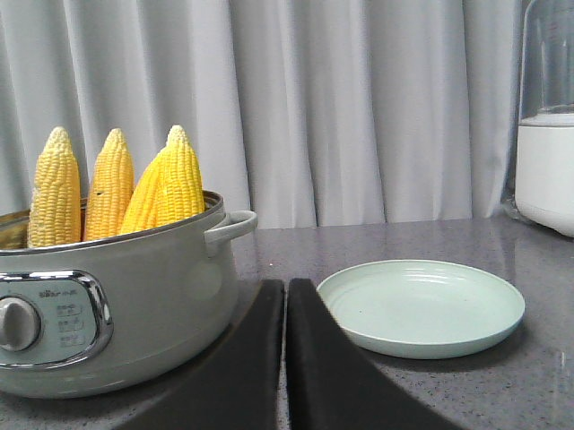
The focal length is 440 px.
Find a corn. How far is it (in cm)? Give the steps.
Pixel: (112, 183)
Edge pixels: (92, 182), (131, 190)
Span in pixels = √((131 − 92)² + (190 − 182)²) = 40 px
True span ≈ 4.2 cm
Distance from the camera = focal length × true span / span in pixels = 440 × 4.2 / 40 = 46.2 cm
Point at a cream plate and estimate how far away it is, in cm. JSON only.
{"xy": [401, 308], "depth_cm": 46.1}
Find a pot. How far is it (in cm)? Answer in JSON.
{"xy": [104, 313], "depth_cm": 33.0}
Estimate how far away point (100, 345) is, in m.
0.330
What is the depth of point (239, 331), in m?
0.088
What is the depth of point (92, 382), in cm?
33.8
